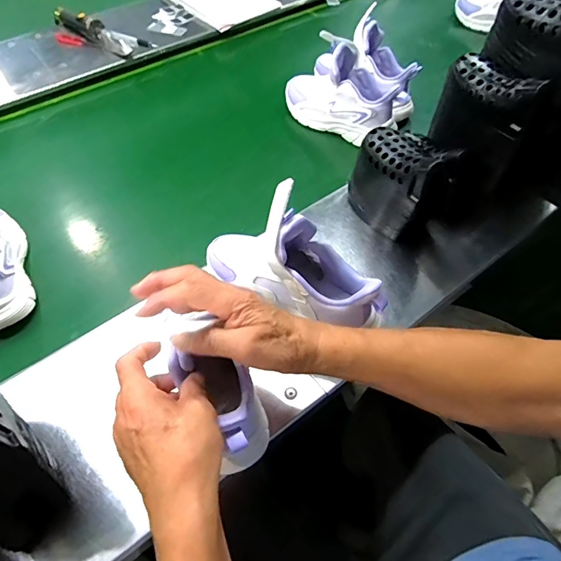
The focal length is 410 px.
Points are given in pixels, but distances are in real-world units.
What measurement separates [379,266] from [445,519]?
0.35 meters

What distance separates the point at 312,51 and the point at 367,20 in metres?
0.17

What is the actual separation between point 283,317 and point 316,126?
536 mm

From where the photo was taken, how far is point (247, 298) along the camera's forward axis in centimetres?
34.4

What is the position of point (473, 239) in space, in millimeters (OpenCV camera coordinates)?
(276, -58, 591)

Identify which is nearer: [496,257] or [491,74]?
[491,74]

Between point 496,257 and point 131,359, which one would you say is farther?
point 496,257

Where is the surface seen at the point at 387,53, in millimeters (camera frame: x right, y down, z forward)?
(199, -422, 771)

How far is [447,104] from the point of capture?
0.59m

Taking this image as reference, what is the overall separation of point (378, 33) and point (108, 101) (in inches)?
21.53

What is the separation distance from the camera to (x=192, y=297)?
0.34 metres

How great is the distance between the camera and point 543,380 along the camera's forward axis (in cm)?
31.4

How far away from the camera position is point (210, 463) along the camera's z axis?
296 millimetres

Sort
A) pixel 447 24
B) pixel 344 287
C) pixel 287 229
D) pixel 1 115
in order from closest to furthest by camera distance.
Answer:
pixel 287 229 < pixel 344 287 < pixel 1 115 < pixel 447 24

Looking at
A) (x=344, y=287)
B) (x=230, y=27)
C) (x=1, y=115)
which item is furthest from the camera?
(x=230, y=27)

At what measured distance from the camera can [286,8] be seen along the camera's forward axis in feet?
3.36

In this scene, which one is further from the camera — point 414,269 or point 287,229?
point 414,269

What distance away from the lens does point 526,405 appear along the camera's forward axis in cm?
32.7

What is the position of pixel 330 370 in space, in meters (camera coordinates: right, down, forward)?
(0.043, 0.078, 0.359)

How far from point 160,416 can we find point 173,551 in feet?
0.28

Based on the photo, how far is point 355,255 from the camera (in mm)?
570

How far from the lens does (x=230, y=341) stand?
33.4cm

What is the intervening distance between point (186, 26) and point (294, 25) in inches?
10.66
